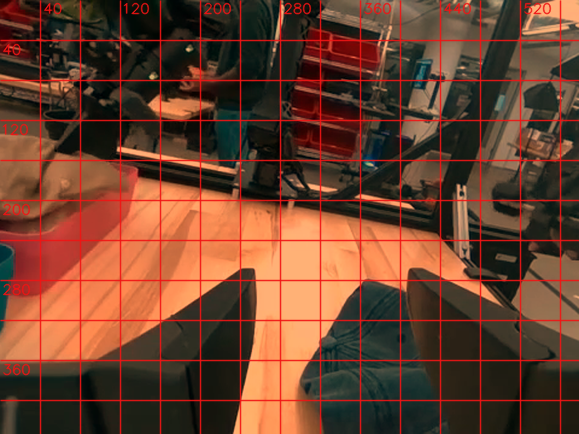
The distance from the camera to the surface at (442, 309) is 8.4 centimeters.
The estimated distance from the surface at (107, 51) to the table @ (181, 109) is 196.6 centimeters.
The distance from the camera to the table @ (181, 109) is 229.0 centimeters.
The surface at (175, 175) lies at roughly 79.2 centimeters from the camera.
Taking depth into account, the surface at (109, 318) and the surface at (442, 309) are 35.2 centimeters apart.
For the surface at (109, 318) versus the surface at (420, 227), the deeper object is the surface at (420, 227).
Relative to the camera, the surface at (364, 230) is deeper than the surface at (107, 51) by 32.2 centimeters.
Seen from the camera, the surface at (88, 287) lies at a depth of 40.3 centimeters.
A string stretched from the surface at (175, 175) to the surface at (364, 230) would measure 39.2 centimeters.
